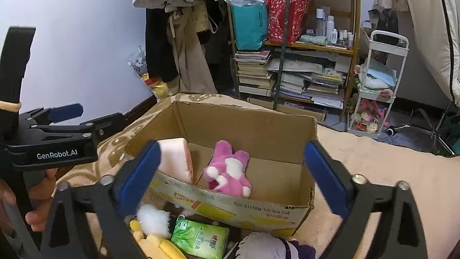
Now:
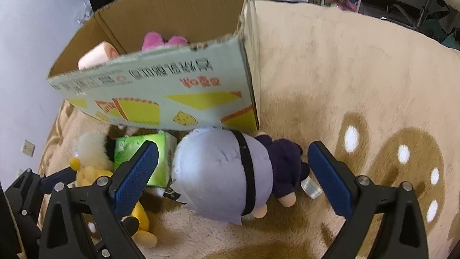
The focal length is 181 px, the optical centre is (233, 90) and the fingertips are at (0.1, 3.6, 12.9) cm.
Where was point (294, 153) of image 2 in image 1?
[312, 255]
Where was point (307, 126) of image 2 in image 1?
[323, 237]
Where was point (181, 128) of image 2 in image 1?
[238, 226]
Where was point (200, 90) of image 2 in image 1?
[273, 218]
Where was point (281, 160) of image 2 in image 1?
[304, 258]
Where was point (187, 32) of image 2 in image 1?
[251, 148]
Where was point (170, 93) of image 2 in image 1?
[253, 215]
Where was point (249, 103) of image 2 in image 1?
[295, 226]
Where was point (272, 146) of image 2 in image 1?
[300, 250]
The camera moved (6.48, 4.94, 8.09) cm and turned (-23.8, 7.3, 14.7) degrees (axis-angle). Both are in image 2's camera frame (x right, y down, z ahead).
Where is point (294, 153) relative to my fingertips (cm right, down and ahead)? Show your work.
Same point in image 1: (312, 255)
Lens distortion: too large to triangulate
Estimated depth ≈ 12.6 cm
Right of the camera ≈ 4.6 cm
Down from the camera ≈ 4.7 cm
Offset = (right, down, depth) − fingertips = (4.6, 4.7, 12.6) − (0.1, 3.6, 12.9) = (4.5, 1.1, -0.3) cm
Between the fingers? maybe
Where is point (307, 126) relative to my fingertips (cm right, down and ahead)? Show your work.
Same point in image 1: (323, 237)
Lens distortion: too large to triangulate
Estimated depth ≈ 16.7 cm
Right of the camera ≈ 7.4 cm
Down from the camera ≈ 3.5 cm
Offset = (right, down, depth) − fingertips = (7.4, 3.5, 16.7) − (0.1, 3.6, 12.9) = (7.3, -0.1, 3.8) cm
Between the fingers? no
